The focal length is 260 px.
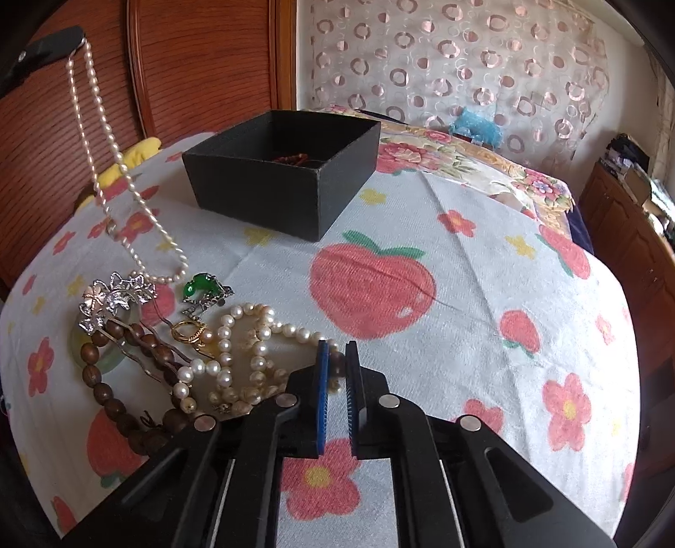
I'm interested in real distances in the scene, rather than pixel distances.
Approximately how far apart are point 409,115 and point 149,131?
68.64 inches

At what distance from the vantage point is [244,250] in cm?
17.6

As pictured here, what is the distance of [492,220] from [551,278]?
0.079 metres

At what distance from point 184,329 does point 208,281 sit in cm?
3.3

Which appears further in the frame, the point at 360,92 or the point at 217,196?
the point at 360,92

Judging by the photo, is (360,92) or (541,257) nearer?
(541,257)

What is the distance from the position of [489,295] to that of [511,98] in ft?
6.446

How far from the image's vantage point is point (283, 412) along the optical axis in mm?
69

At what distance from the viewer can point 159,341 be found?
11.9 cm

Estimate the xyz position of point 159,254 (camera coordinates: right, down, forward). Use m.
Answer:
(-0.142, -0.017, 0.173)

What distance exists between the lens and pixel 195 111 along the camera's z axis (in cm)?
74.9

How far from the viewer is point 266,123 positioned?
9.57 inches

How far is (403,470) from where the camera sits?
0.156 feet

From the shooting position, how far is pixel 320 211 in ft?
0.531

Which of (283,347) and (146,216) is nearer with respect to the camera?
(283,347)

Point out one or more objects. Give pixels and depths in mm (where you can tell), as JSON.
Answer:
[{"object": "pale green jade bangle", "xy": [108, 359]}, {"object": "gold ring", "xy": [189, 330]}, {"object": "strawberry-print white sheet", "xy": [465, 270], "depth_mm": 169}, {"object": "chunky cream pearl necklace", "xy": [253, 338]}, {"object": "green stone pendant", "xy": [202, 284], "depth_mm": 146}, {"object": "silver flower-shaped brooch", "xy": [112, 296], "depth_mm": 117}]

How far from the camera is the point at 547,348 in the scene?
0.416 ft

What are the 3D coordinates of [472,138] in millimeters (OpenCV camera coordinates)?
(921, -940, 1447)
